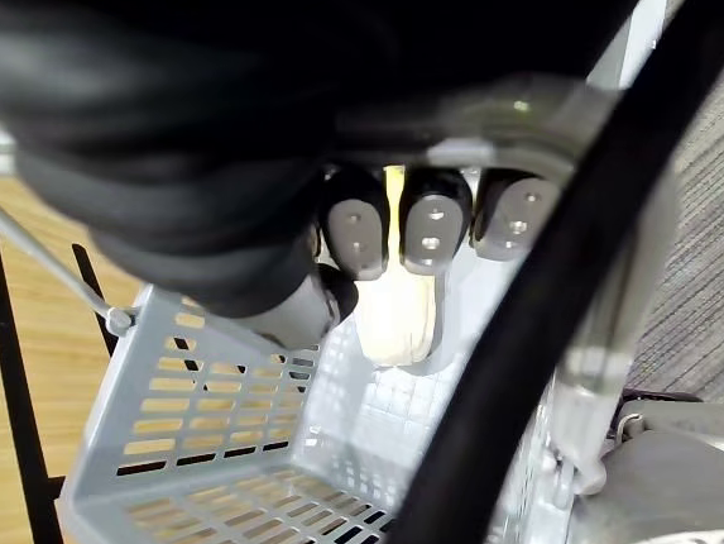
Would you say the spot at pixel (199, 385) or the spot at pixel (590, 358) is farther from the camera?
The spot at pixel (199, 385), I'd say.
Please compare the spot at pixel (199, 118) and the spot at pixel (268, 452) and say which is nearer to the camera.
That would be the spot at pixel (199, 118).
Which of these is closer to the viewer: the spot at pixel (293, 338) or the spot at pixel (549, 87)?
Should be the spot at pixel (549, 87).
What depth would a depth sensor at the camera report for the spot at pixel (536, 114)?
Around 6.4cm.
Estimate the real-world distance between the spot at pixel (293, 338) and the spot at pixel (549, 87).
About 8.1cm, straight-line.
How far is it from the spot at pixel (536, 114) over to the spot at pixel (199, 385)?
About 25.2cm apart.
